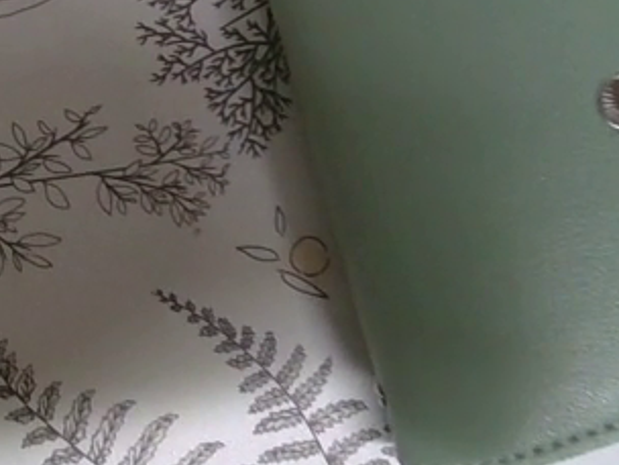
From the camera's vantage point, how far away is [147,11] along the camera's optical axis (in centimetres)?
12.9

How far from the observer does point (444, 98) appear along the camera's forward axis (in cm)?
12.6

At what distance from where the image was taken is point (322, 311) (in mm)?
145

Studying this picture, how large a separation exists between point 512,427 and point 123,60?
0.088 m

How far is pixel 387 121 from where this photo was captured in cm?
12.7

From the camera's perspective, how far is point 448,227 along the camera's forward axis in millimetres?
129

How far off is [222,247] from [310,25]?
0.040m

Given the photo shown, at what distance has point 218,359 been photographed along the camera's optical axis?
5.44 inches

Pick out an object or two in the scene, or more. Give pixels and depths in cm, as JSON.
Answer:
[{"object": "card holder", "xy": [522, 115], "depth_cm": 12.7}]

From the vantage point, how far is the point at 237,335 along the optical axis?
13.9cm

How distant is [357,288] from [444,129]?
31mm

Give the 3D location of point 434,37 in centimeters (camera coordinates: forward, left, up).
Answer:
(12.5, -1.9, 3.0)

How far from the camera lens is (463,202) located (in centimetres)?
12.9

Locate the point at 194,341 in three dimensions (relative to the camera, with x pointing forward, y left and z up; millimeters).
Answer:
(136, 20, -19)

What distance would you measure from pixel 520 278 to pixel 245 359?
4.8 centimetres
